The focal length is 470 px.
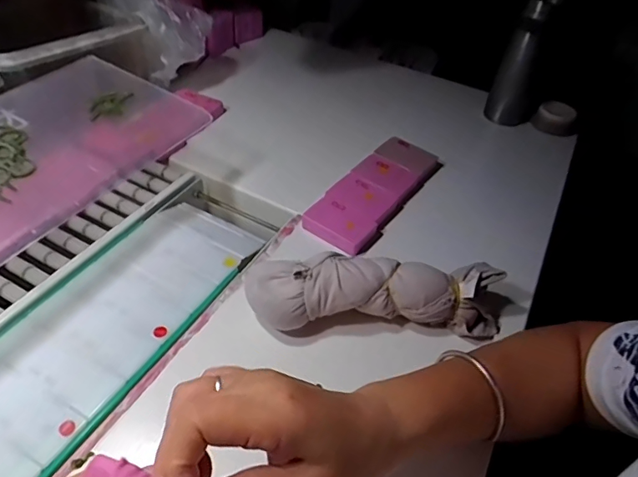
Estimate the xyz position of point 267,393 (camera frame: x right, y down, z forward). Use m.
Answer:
(-0.025, 0.076, 0.232)

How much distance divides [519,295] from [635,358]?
167 millimetres

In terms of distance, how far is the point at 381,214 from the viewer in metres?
0.526

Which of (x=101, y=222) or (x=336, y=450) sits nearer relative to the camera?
(x=336, y=450)

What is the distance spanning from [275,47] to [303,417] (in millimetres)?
755

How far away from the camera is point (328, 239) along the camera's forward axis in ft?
1.621

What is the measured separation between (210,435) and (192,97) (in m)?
0.538

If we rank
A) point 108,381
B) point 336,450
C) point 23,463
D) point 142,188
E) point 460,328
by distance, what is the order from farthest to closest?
point 142,188 → point 460,328 → point 108,381 → point 23,463 → point 336,450

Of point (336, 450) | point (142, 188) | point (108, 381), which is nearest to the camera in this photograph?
point (336, 450)

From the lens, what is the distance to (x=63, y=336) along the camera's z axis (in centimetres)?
38.8

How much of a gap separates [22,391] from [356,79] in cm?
66.4

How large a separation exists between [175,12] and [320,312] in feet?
1.522

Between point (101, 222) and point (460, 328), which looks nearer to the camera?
point (460, 328)

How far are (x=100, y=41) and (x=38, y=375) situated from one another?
37.0 centimetres

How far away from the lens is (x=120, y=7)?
2.013 feet

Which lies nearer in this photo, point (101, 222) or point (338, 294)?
point (338, 294)

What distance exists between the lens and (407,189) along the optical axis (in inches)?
22.27

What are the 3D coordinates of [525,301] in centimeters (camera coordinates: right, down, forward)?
(20.4, 6.2, 47.0)

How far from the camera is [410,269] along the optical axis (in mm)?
418

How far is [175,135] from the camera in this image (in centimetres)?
58.1

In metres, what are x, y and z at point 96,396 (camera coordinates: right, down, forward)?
(-0.167, 0.119, 0.357)

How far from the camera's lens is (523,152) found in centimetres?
72.9

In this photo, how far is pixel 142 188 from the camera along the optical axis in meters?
0.546
